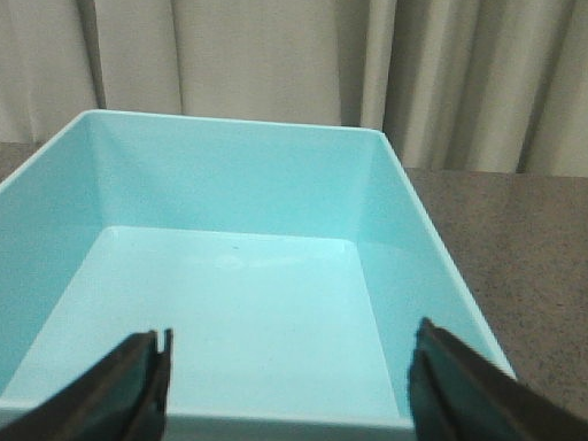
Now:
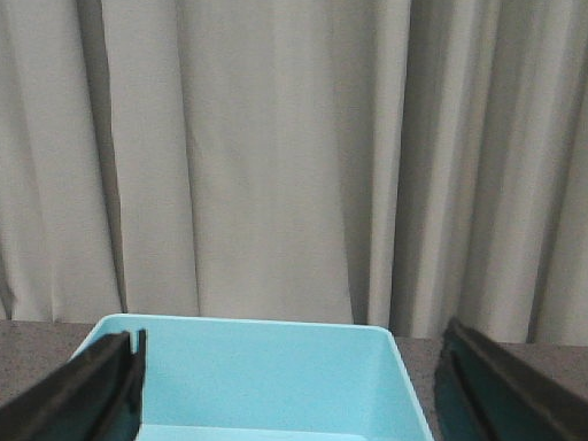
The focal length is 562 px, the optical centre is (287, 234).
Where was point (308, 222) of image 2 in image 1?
[298, 37]
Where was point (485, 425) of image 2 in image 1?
on the gripper
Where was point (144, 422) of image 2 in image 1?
[129, 224]
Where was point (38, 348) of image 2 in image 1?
[19, 164]
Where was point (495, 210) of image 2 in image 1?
[498, 31]
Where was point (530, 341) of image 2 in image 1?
[519, 174]
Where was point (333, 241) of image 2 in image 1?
[325, 61]
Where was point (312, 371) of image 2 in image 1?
[299, 174]
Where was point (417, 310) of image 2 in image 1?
[408, 140]
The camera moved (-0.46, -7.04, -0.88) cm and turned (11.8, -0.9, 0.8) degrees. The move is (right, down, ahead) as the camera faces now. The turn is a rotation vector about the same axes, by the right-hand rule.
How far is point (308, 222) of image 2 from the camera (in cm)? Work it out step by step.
In image 1: (298, 37)
Lens distortion: small
Without the rotation = (298, 37) rotated by (-11.8, 0.9, -0.8) degrees = (304, 160)
Shift in y = 160 - 222 = -62 px
Pixels from centre = 160 - 234 = -74 px
Depth = (focal length · move down - pixels from centre · move ahead) / shift = (562 · (-7.04) - (-74) · (-0.88)) / (-62) = (-3956.48 - 65.12) / (-62) = -4021.6 / (-62) = 64.9 cm
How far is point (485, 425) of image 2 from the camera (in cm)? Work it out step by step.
In image 1: it moves with the camera, so can't triangulate
Depth ≈ 9.2 cm
